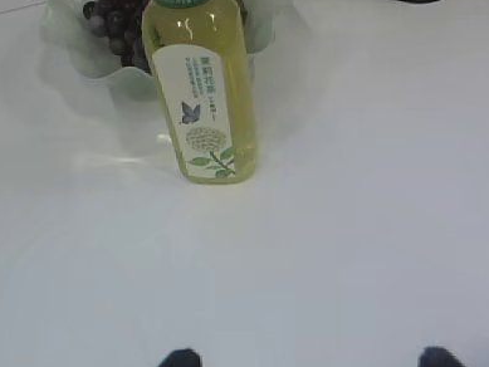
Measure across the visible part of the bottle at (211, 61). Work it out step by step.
True size ≈ 6.3 cm
Edges: (152, 70), (247, 56)
Size in pixels = √((247 − 152)² + (70 − 56)²) = 96 px
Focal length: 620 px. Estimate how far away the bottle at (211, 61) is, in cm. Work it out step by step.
Distance from the camera = focal length × true size / size in pixels = 620 × 6.3 / 96 = 40.7 cm
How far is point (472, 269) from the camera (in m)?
0.424
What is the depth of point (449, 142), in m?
0.501
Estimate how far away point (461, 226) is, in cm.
44.7
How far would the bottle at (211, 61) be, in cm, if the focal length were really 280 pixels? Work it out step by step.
Distance from the camera = focal length × true size / size in pixels = 280 × 6.3 / 96 = 18.4 cm
